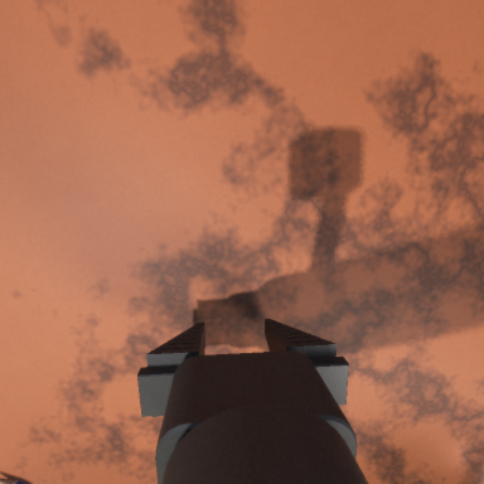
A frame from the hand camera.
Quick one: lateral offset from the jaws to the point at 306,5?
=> 4 cm right
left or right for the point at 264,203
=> right
